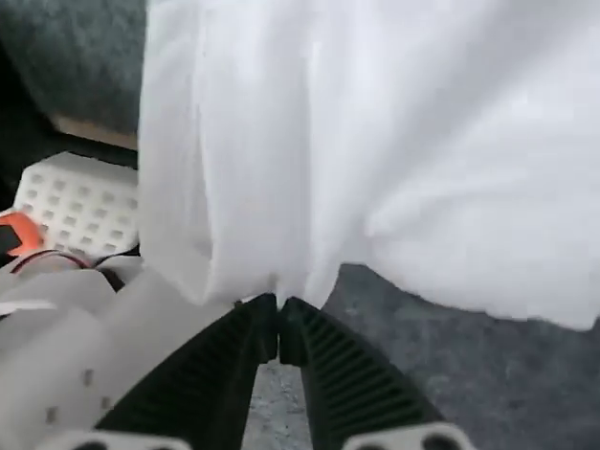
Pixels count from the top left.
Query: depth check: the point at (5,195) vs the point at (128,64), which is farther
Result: the point at (5,195)
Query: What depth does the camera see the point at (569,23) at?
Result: 10.6 cm
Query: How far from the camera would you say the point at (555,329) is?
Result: 15.0 cm
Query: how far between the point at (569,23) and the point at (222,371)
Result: 11.9 cm
